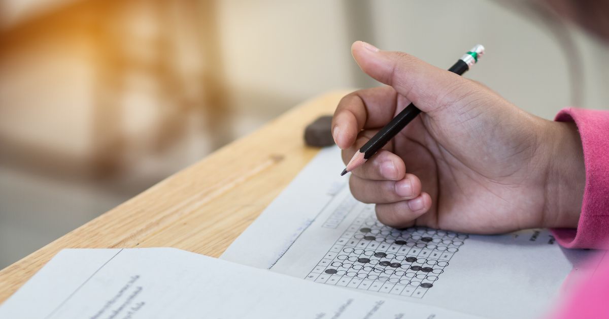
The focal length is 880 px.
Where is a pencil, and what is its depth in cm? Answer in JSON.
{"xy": [406, 116], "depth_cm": 48.6}
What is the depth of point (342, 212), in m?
0.513
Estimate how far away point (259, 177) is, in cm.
55.8
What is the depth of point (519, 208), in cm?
48.8
